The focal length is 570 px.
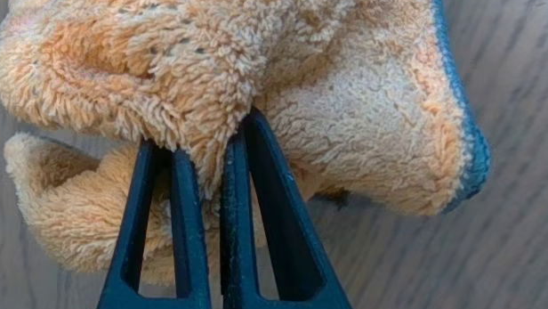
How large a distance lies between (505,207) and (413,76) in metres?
0.14

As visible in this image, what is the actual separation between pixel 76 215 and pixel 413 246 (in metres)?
0.19

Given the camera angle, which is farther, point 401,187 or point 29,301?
point 29,301

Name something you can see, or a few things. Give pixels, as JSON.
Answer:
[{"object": "cloth", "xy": [229, 20]}]

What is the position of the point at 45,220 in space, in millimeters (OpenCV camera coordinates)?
(-49, 14, 118)

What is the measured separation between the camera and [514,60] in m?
0.24

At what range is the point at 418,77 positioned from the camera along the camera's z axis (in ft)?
0.47

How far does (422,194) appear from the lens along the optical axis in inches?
5.61

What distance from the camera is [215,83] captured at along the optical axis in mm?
103

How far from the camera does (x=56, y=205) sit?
11.7cm

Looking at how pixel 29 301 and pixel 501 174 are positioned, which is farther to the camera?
pixel 29 301

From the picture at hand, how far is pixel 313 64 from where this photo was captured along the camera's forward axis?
132 mm

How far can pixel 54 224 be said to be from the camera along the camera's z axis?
0.381 feet

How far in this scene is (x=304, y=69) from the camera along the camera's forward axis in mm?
131

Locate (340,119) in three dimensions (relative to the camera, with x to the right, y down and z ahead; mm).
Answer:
(14, -8, 134)

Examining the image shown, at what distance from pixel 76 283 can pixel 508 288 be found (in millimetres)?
229

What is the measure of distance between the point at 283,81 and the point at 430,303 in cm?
18.9

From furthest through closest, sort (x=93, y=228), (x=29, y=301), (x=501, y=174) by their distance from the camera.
(x=29, y=301) > (x=501, y=174) > (x=93, y=228)
